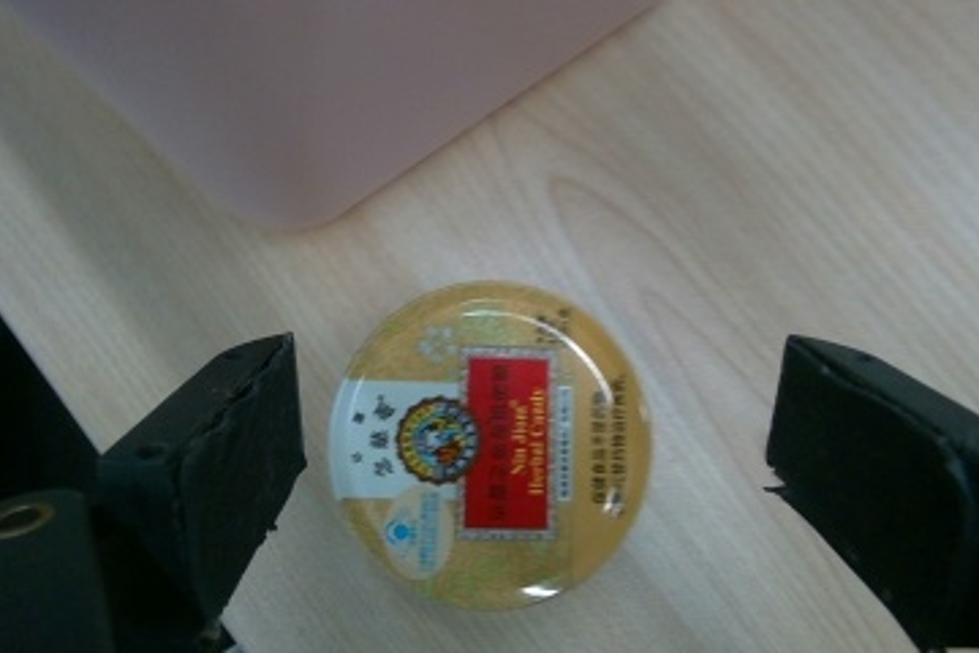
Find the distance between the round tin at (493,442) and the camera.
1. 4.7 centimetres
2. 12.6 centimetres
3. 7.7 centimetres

2

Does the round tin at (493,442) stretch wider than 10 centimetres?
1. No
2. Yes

1

